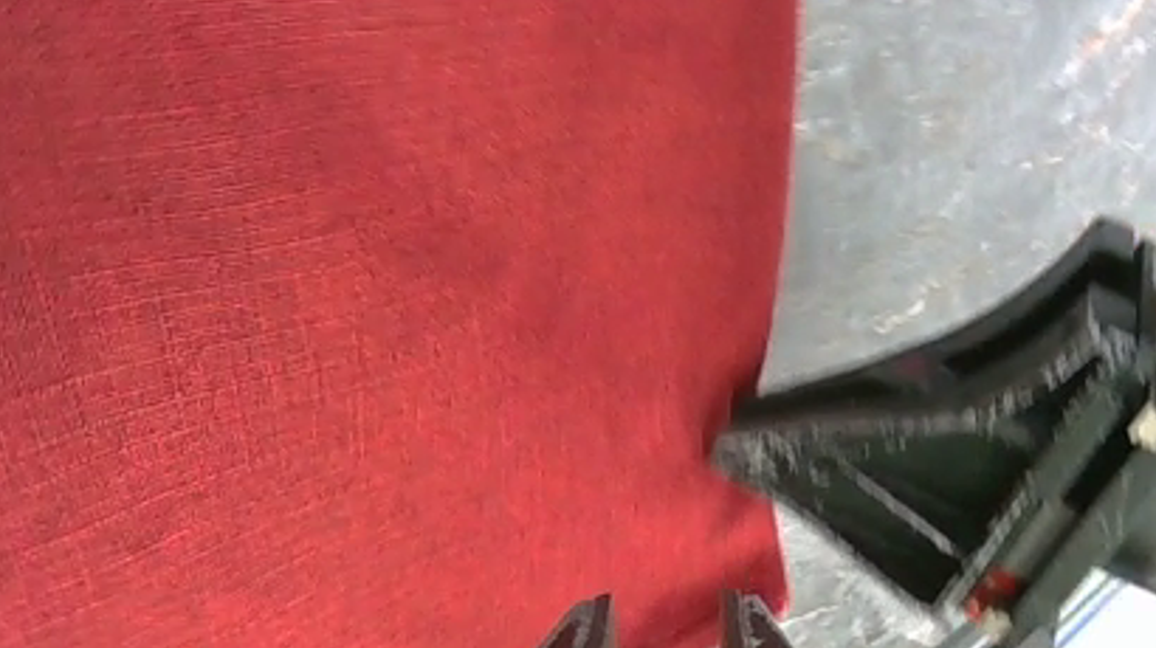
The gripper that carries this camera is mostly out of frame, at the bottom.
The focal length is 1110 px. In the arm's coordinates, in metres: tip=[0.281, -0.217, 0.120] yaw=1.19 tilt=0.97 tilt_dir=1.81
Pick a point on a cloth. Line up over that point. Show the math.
Cloth: at (274, 181)
Going straight down, the gripper lands at: (244, 443)
Offset right in the picture ~ 0.013 m
Offset up in the picture ~ 0.048 m
Picture right, in the arm's axes = (cos(yaw), sin(yaw)) = (cos(1.19), sin(1.19)) = (0.372, 0.928)
Picture up, in the arm's axes = (-sin(yaw), cos(yaw)) = (-0.928, 0.372)
Move = offset right * picture right + offset up * picture up = 0.013 * (0.372, 0.928) + 0.048 * (-0.928, 0.372) = (-0.040, 0.030) m
Target = tip + move = (0.281, -0.217) + (-0.040, 0.030) = (0.241, -0.187) m
Distance to move = sqrt((-0.040)**2 + 0.030**2) = 0.050 m
Already lined up (within 0.02 m)? 0.050 >= 0.02, so no
